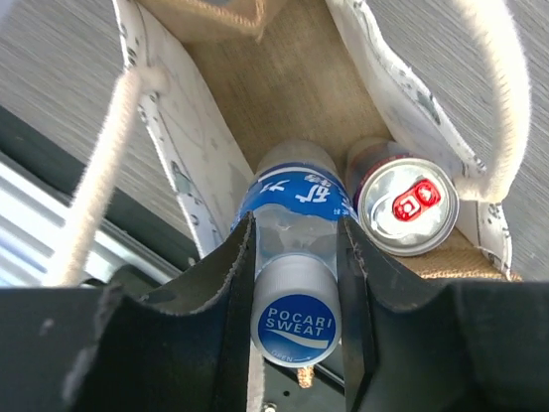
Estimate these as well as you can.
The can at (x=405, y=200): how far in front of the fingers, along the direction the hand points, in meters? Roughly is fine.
0.03
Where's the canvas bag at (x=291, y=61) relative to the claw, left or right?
left
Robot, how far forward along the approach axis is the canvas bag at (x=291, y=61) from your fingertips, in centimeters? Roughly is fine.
19
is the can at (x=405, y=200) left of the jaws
no
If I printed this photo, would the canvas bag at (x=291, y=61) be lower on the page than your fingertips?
no
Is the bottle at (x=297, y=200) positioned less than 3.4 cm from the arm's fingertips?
yes
